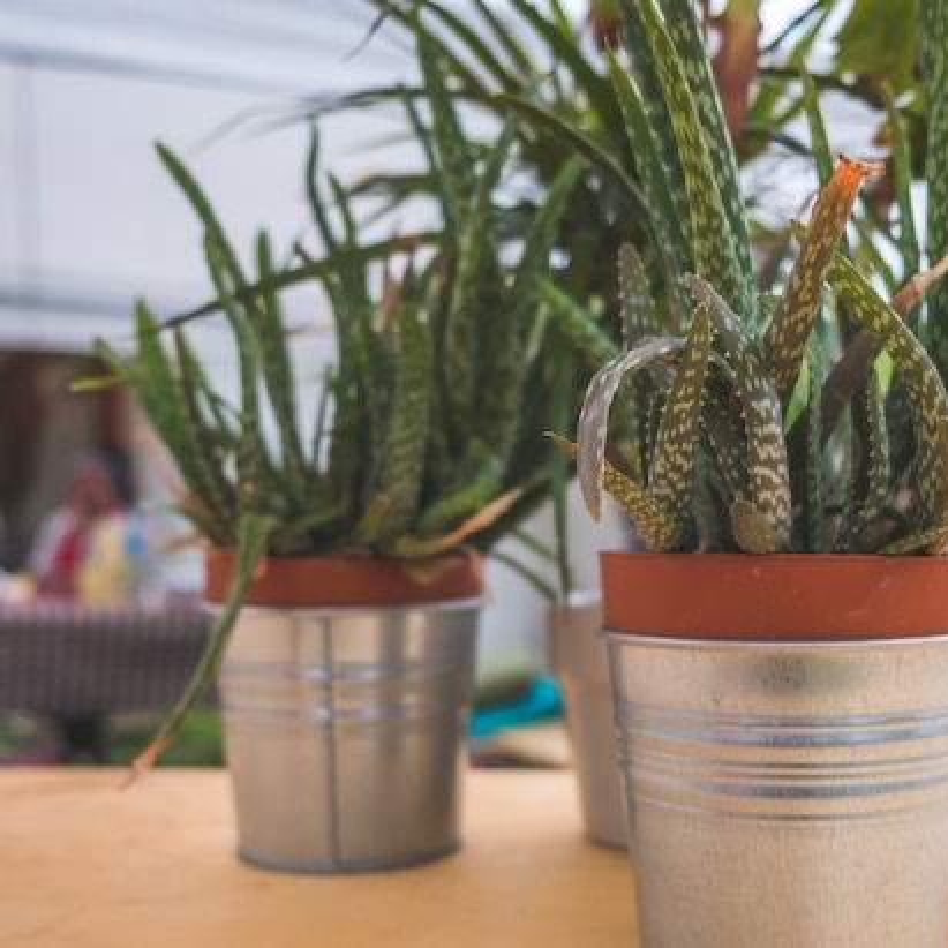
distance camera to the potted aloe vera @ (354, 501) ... 33.8 in
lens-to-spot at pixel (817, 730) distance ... 26.7 in
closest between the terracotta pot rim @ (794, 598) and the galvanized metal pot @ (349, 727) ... the terracotta pot rim
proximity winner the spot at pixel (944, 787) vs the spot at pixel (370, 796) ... the spot at pixel (944, 787)
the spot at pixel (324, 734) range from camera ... 33.2 in
